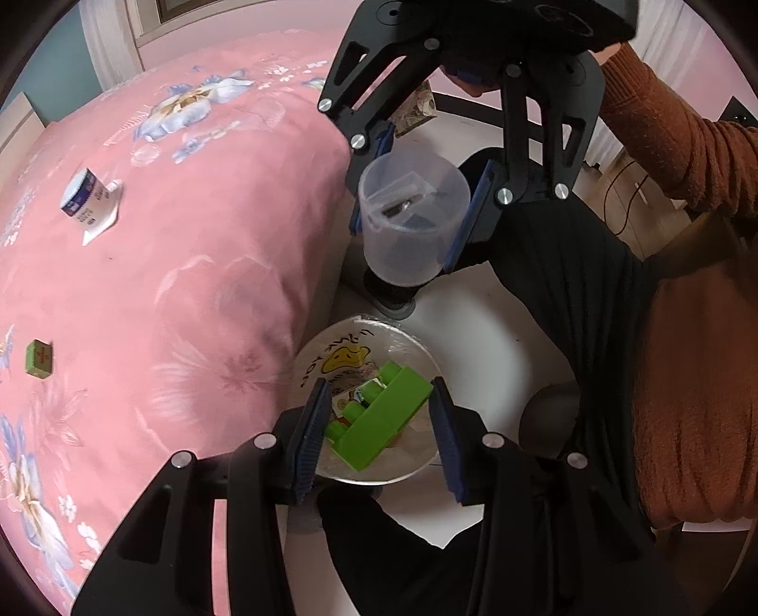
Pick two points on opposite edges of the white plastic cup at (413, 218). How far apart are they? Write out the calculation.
Actual span: about 4.2 cm
Edges: (358, 194), (455, 237)
Apparent span = sqrt((455 - 358)^2 + (237 - 194)^2) = 106 px
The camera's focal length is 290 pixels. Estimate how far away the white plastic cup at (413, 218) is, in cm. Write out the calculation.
Depth = focal length * actual span / apparent span = 290 * 4.2 / 106 = 11.5 cm
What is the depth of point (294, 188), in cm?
20.4
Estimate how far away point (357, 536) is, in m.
0.33
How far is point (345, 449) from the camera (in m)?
0.10
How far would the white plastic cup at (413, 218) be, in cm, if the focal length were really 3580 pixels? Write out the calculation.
Depth = focal length * actual span / apparent span = 3580 * 4.2 / 106 = 141.8 cm
